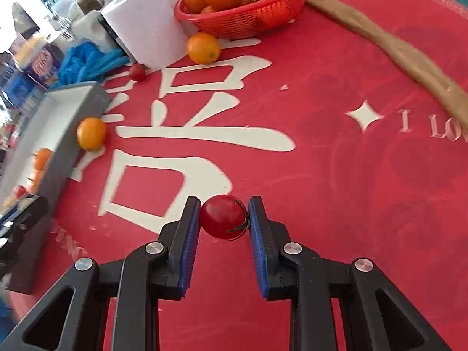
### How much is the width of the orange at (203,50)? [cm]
It's about 3.0cm across.

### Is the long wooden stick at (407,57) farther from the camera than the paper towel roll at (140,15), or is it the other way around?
My answer is the paper towel roll.

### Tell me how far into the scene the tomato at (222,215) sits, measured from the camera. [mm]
101mm, roughly.

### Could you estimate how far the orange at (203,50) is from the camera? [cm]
Somewhere near 19.6cm.

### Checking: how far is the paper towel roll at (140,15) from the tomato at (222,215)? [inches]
It's about 7.6in.

